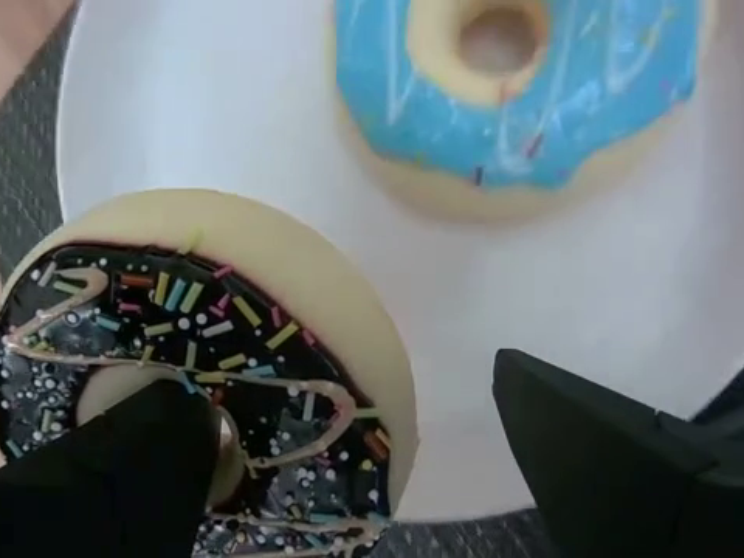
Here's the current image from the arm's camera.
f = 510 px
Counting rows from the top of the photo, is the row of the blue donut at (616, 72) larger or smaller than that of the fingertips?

The row number is smaller for the blue donut at (616, 72).

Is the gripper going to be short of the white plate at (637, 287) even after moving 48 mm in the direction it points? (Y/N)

N.

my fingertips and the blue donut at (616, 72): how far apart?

The blue donut at (616, 72) is 8 cm away.

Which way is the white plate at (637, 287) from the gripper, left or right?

Looks like right.

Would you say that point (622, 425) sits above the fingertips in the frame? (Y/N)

N.

